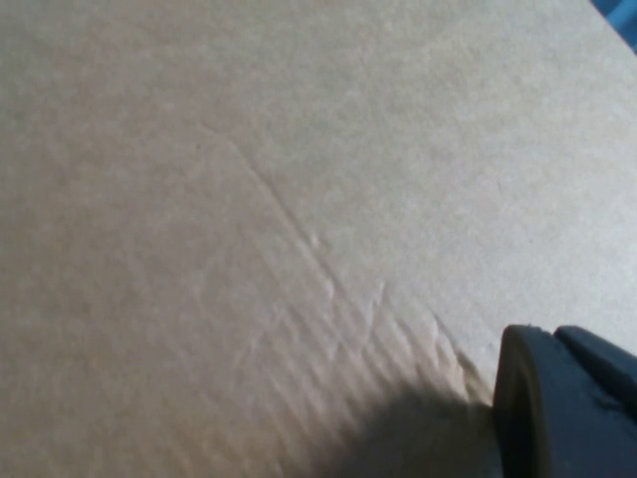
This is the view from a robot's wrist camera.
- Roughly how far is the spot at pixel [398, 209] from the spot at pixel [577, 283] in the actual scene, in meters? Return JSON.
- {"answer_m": 0.043}
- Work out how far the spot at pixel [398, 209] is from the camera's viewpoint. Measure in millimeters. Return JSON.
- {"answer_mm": 119}
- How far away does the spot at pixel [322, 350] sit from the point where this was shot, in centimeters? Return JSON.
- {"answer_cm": 9.9}
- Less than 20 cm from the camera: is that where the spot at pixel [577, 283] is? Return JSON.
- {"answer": true}
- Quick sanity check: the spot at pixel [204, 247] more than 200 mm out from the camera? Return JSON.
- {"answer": false}
